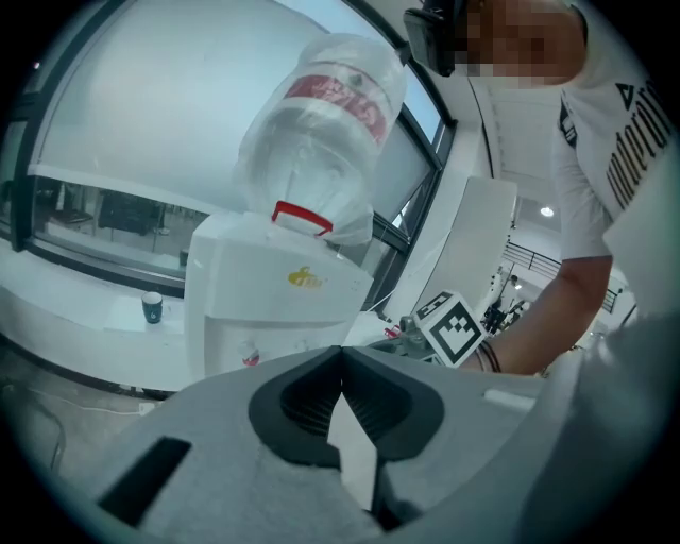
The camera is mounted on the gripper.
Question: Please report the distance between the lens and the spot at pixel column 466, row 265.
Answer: 1012 millimeters

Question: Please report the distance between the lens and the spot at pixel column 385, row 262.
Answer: 1515 millimeters

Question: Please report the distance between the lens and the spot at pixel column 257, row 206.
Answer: 247 millimeters

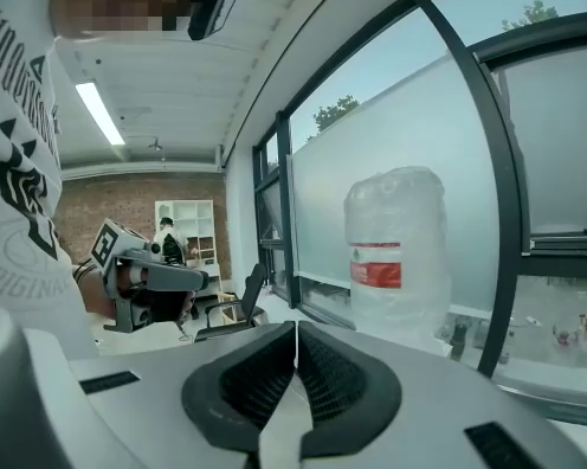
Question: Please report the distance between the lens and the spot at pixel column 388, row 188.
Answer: 347 millimeters

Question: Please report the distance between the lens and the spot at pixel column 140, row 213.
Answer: 2671 millimeters

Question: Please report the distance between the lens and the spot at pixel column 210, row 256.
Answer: 3192 millimeters

